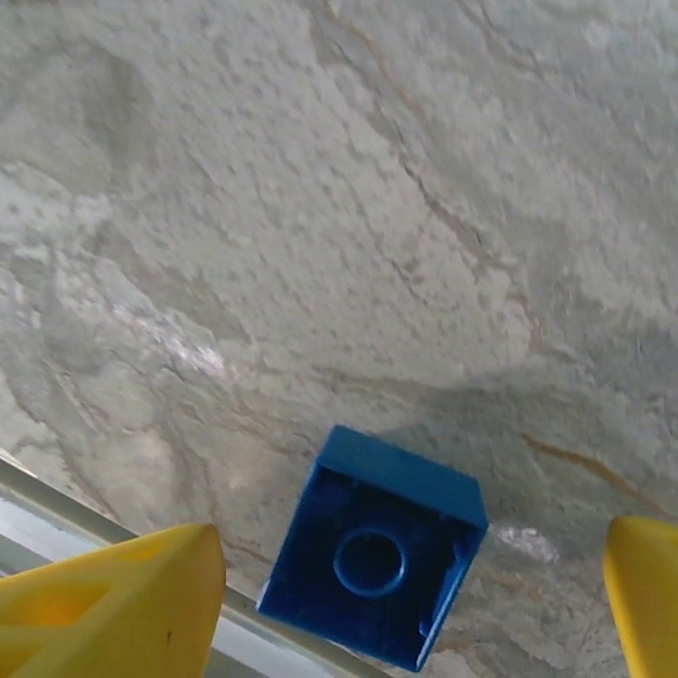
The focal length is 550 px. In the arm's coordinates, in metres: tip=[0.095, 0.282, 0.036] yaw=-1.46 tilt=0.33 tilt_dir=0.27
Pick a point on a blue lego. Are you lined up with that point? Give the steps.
Blue lego: pixel (386, 533)
Going straight down, the gripper lands at: (416, 531)
Gap right in the image ≈ -0.005 m
Gap up in the image ≈ 0.001 m
Image right, in the arm's axes = (cos(yaw), sin(yaw)) = (cos(-1.46), sin(-1.46)) = (0.111, -0.994)
Image up, in the arm's axes = (-sin(yaw), cos(yaw)) = (0.994, 0.111)
Move = gap right × image right + gap up × image up = -0.005 × (0.111, -0.994) + 0.001 × (0.994, 0.111) = (0.000, 0.005) m
New position = tip + move = (0.095, 0.282) + (0.000, 0.005) = (0.095, 0.287) m
Length of the move = √(0.000² + 0.005²) = 0.005 m
Lined up (within 0.02 m)? 0.005 < 0.02, so yes
